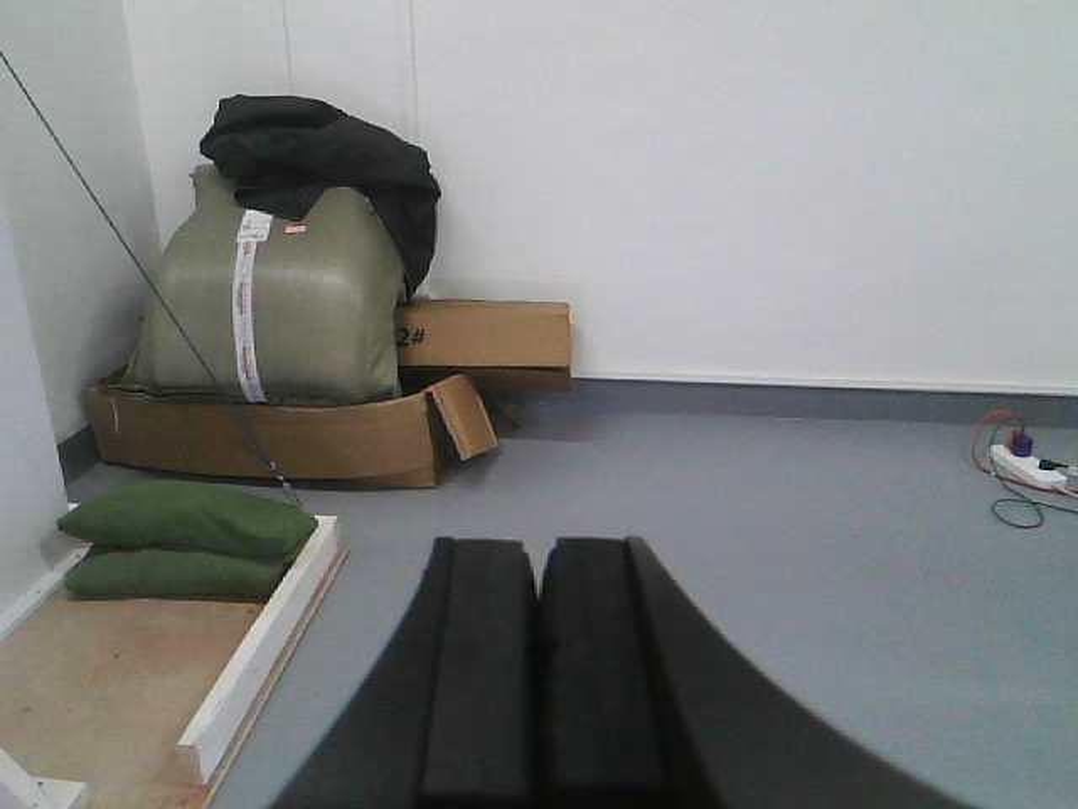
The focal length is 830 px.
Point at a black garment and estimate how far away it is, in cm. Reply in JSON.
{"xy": [287, 147], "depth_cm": 203.0}
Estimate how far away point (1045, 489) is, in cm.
206.4
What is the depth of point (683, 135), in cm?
223.5
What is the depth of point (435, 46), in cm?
222.0
